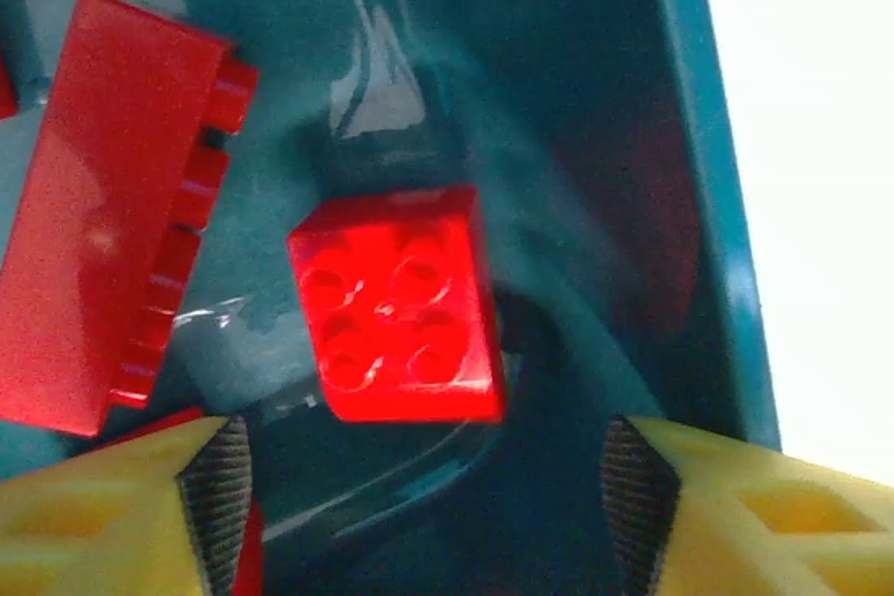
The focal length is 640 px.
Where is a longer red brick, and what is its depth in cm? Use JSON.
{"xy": [99, 216], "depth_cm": 8.8}
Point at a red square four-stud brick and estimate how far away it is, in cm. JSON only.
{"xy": [400, 326], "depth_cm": 11.1}
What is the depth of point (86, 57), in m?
0.08
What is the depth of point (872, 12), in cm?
14.5
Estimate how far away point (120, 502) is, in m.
0.07
